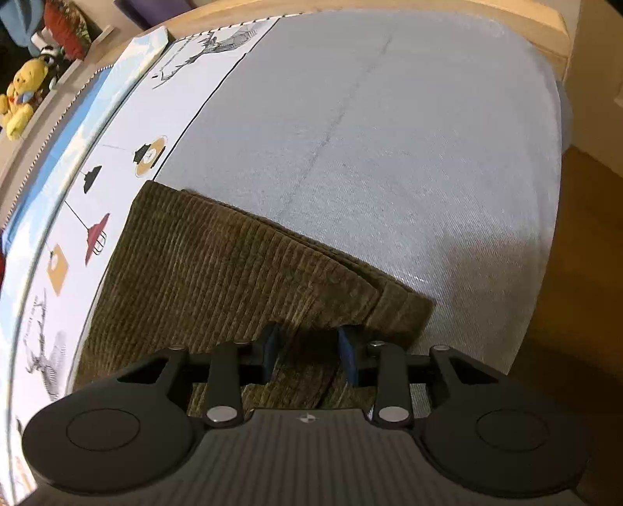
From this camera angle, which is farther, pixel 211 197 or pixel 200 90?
pixel 200 90

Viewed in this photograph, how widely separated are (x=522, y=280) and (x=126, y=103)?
2.226ft

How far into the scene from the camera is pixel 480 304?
14.6cm

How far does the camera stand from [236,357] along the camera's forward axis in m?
0.090

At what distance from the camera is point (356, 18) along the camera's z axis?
0.273m

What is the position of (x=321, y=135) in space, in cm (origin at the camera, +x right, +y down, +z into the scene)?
(1.1, -10.5, 22.8)

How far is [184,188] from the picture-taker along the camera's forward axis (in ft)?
0.899

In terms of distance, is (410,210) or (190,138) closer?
(410,210)

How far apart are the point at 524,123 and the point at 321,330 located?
0.217 metres

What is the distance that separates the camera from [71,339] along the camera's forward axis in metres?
0.293

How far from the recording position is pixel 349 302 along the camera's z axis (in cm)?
14.3

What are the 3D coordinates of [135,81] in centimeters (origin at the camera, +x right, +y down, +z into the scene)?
(-38.2, -39.9, 46.9)

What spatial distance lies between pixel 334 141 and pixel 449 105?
102 millimetres

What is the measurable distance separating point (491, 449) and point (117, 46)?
1310mm

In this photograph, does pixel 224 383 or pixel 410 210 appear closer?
pixel 224 383

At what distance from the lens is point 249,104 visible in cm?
28.0

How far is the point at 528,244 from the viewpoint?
0.143 metres

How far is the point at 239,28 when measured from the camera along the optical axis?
373 mm

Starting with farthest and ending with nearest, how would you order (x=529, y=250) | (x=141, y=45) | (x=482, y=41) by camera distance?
(x=141, y=45) > (x=482, y=41) > (x=529, y=250)

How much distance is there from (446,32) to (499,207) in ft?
0.731

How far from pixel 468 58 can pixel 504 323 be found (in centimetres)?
24.1

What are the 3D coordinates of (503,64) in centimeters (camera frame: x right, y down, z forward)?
(18.5, -18.7, 18.1)

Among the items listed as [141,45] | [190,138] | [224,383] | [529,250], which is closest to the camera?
[224,383]
